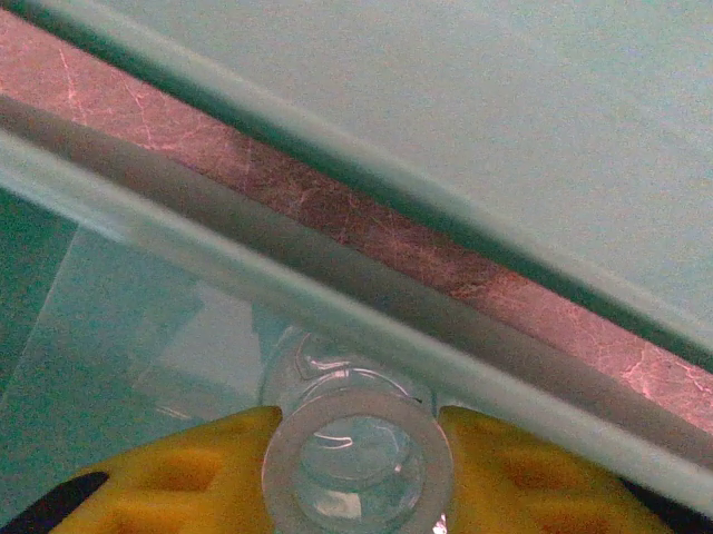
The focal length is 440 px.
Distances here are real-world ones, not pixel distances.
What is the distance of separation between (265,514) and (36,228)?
0.12 m

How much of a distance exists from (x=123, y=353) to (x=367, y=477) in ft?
0.35

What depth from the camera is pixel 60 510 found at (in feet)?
0.18

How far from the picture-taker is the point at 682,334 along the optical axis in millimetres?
164

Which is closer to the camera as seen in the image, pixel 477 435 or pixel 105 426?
pixel 477 435

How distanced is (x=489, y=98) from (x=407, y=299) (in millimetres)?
75

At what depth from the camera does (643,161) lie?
0.16m

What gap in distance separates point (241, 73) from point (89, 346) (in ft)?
0.35

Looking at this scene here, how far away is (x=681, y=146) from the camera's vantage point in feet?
0.51

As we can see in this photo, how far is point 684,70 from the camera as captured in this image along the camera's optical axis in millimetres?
153

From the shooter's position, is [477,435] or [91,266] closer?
[477,435]

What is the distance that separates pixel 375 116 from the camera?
0.15 m

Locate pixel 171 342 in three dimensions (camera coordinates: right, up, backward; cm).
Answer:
(-6.6, -2.7, -15.0)

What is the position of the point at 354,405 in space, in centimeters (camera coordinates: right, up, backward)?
(-0.1, -2.5, -7.5)

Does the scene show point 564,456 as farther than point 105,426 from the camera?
No

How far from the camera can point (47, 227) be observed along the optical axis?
14.2 cm

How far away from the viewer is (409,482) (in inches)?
3.09

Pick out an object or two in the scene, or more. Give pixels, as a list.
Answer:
- clear glass vessel (354, 480)
